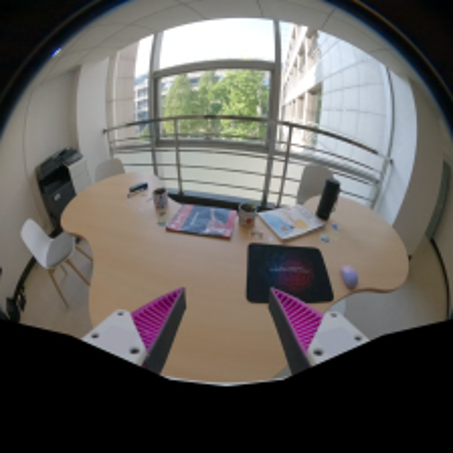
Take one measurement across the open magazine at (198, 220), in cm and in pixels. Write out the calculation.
Actual size ≈ 26.7 cm
Edge pixels: (175, 218), (234, 224)
Apparent size = √((234 - 175)² + (224 - 218)²) = 59 px
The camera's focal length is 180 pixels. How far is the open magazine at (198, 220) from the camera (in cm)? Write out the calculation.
Depth = focal length · actual size / apparent size = 180 · 26.7 / 59 = 81.5 cm
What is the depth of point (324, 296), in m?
0.479
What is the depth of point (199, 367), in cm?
31.9
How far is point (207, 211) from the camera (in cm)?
84.0
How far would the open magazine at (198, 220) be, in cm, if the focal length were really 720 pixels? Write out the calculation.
Depth = focal length · actual size / apparent size = 720 · 26.7 / 59 = 325.8 cm
